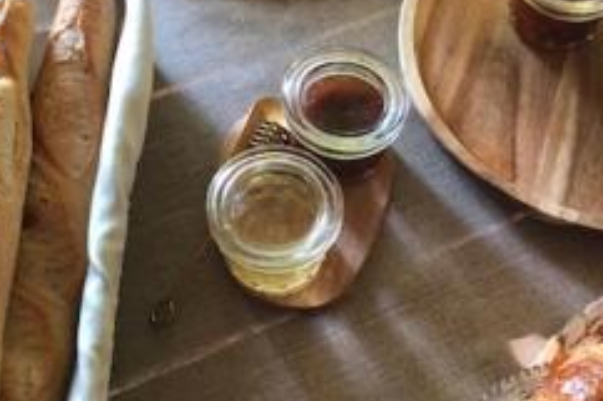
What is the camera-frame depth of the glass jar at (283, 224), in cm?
72.5
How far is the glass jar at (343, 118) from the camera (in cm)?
77.7
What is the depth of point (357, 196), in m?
0.768
